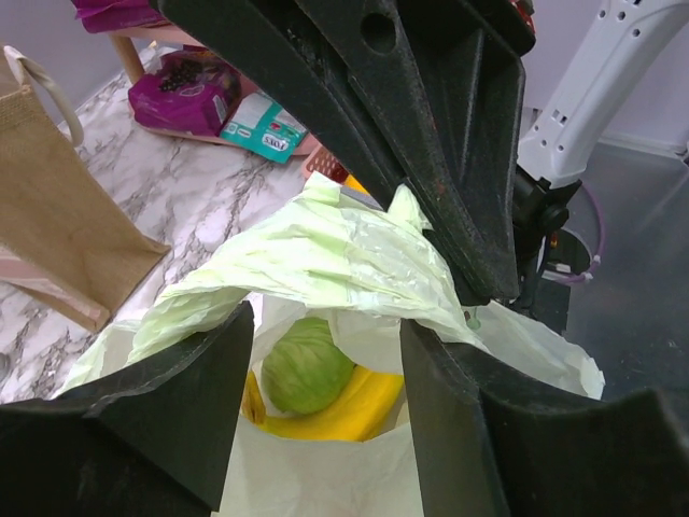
tool tip to the bag handle located at (19,64): 44.0cm
range to the cabbage located at (307,372): 39.6cm
sideways move to the cabbage located at (307,372): left by 3.1cm
